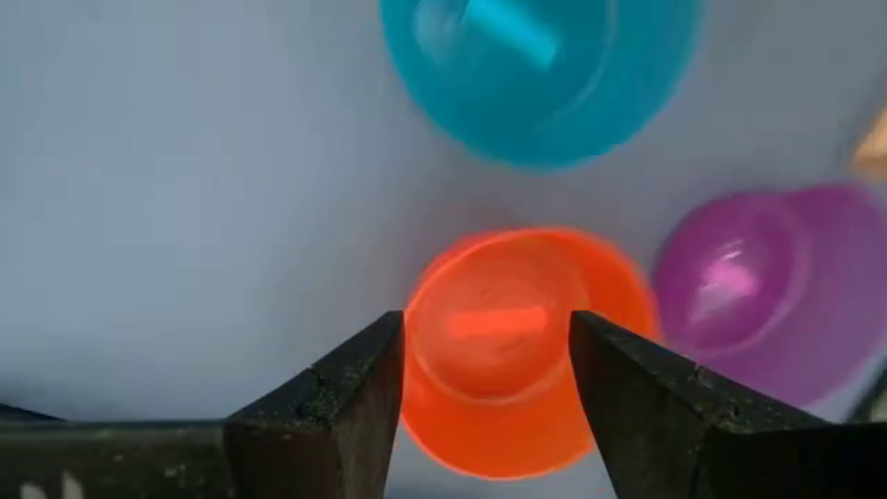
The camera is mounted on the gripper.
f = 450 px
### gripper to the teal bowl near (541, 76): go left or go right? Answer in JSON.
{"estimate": "right"}

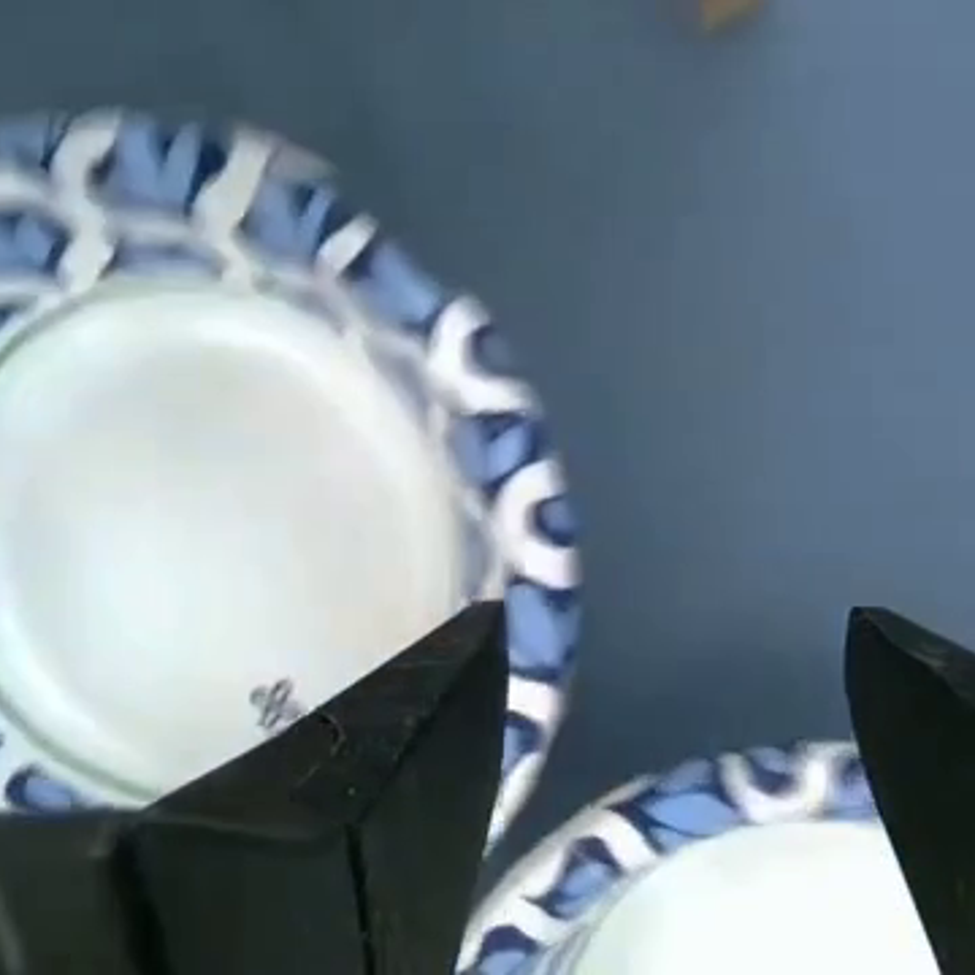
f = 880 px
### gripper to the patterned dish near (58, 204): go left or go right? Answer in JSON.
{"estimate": "left"}

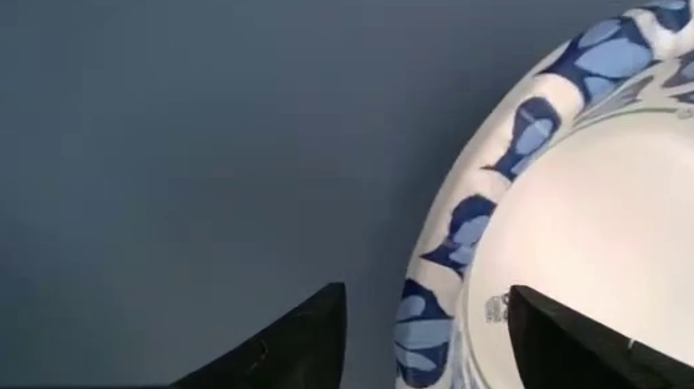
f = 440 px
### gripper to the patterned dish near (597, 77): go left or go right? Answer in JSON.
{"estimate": "right"}

